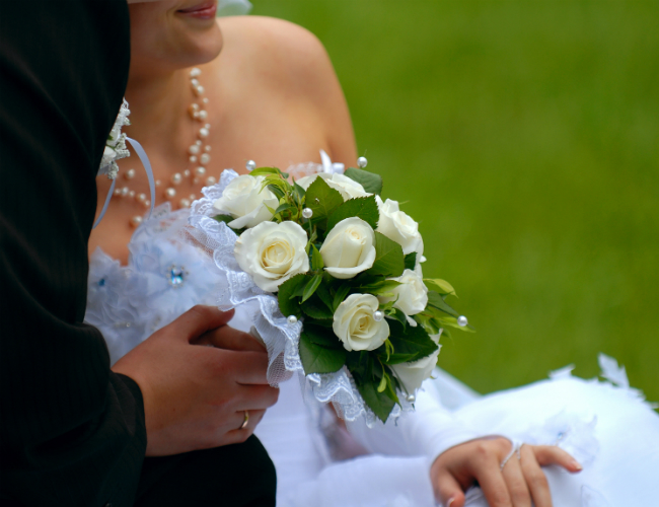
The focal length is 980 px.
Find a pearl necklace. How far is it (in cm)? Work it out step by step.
Pixel: (192, 152)
Opposite edges: (137, 225), (200, 69)
Span in the image = √((200 − 137)² + (225 − 69)²) = 168 px
True span ≈ 14.5 cm
Distance = focal length × true span ÷ span in the image = 980 × 14.5 ÷ 168 = 84.6 cm
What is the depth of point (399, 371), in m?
0.64
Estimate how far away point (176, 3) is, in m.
0.69
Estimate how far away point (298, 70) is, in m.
0.92
